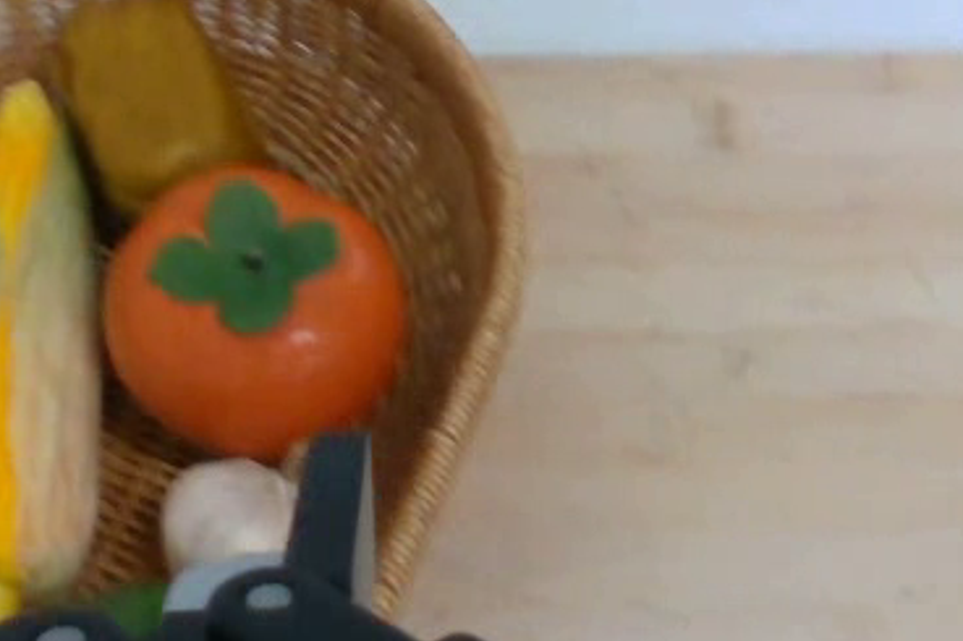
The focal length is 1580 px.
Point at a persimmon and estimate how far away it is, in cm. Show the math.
Pixel: (255, 304)
Endpoints: (119, 248), (389, 383)
Span in the image = √((389 - 119)² + (383 - 248)²) = 302 px
Physical span ≈ 8.9 cm
Depth = focal length · physical span / span in the image = 1580 · 8.9 / 302 = 46.6 cm
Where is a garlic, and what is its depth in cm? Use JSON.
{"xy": [226, 506], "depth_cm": 44.7}
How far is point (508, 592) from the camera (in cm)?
48.5
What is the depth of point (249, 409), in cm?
45.5
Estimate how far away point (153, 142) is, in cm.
51.1
